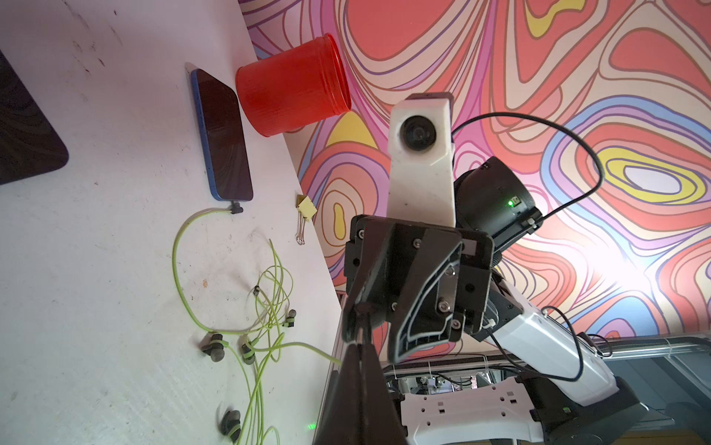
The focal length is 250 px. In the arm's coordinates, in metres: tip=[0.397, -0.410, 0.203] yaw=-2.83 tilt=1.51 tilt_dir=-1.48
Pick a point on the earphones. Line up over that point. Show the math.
Earphones: at (214, 348)
Spot straight below the gripper: (13, 404)
Gap right in the picture ≈ 0.103 m
Gap up in the picture ≈ 0.068 m
Picture right, in the arm's axes = (cos(yaw), sin(yaw)) = (cos(-2.83), sin(-2.83)) = (-0.952, -0.307)
Picture up, in the arm's axes = (-sin(yaw), cos(yaw)) = (0.307, -0.952)
Move = gap right × picture right + gap up × picture up = 0.103 × (-0.952, -0.307) + 0.068 × (0.307, -0.952) = (-0.077, -0.096) m
Target = tip + move = (0.397, -0.410) + (-0.077, -0.096) = (0.320, -0.506) m
Length of the move = √((-0.077)² + (-0.096)²) = 0.123 m
Lined up before moving (within 0.02 m)? 0.123 ≥ 0.02, so no
